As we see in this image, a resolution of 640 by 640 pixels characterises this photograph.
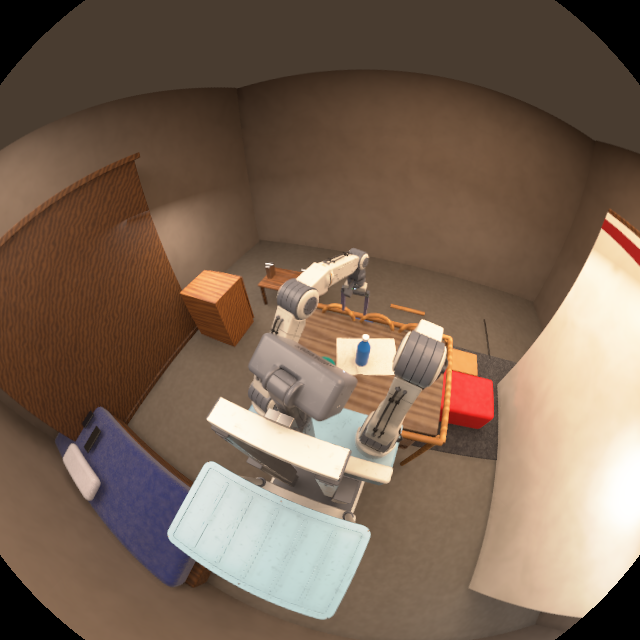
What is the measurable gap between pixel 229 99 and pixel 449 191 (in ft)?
10.09

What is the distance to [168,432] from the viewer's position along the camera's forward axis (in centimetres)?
164.6

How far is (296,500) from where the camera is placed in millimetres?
880

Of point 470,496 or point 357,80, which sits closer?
point 470,496

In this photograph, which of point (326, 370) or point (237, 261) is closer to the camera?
point (326, 370)

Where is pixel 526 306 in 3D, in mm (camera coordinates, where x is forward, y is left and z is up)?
(2577, -3016, 197)

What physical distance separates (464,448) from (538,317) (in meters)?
2.42

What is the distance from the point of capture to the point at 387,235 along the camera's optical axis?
120.20 inches

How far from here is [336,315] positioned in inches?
62.34

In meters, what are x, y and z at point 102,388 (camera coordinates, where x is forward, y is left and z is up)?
(1.382, 1.854, -0.584)

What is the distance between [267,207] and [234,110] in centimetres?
164.1

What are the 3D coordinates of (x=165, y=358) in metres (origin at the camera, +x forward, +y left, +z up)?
(2.096, 1.596, -0.398)

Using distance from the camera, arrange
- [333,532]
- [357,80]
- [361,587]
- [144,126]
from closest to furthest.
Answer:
[333,532]
[361,587]
[144,126]
[357,80]

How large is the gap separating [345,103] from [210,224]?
7.434ft

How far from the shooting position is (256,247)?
3.73 m

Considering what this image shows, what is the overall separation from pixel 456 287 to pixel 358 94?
2749 millimetres

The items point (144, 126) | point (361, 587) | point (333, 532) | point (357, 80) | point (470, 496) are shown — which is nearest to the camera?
point (333, 532)

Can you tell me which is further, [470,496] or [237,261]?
[237,261]

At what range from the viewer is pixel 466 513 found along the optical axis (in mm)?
1112

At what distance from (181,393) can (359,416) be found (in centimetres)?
188.3

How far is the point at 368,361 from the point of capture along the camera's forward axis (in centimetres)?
132.0

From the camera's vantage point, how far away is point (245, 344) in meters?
2.33

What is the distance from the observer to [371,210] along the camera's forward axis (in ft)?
9.47
